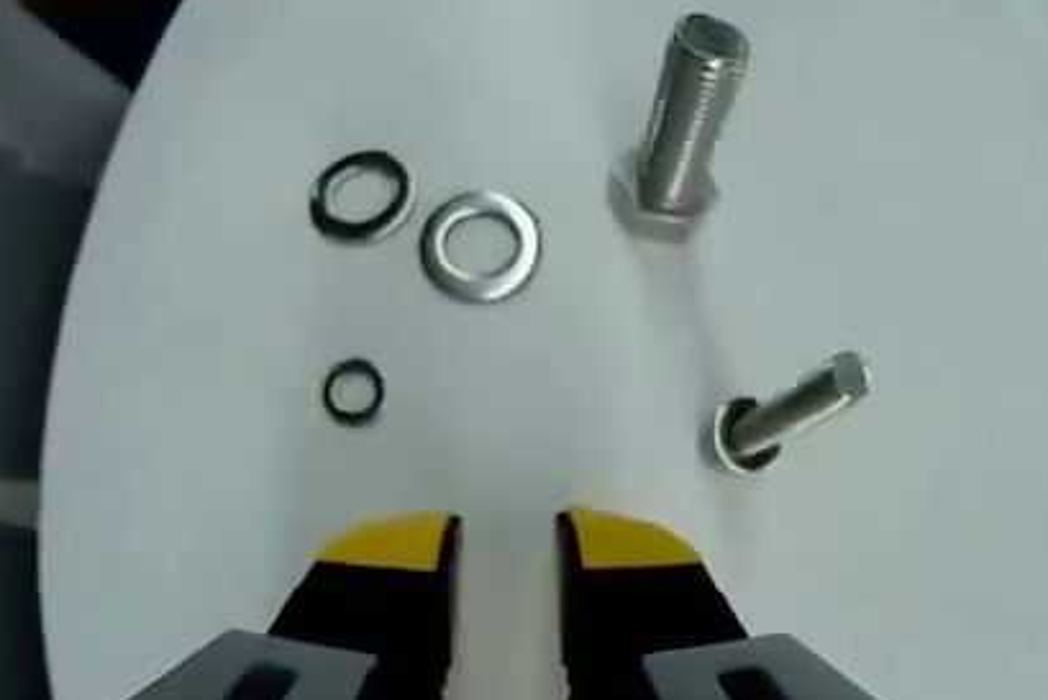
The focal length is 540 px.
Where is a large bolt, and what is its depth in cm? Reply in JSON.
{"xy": [685, 124], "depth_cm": 12.4}
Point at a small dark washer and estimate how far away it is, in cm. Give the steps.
Pixel: (352, 393)
Endpoints: (352, 357), (352, 424)
Size in the image = 424 − 357 = 67 px
Physical size ≈ 1.9 cm
Distance = focal length × physical size ÷ size in the image = 540 × 1.9 ÷ 67 = 15.3 cm
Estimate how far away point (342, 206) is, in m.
0.174
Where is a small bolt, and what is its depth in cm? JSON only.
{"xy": [787, 408], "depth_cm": 9.5}
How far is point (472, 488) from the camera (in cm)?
13.2
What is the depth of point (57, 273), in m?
0.195
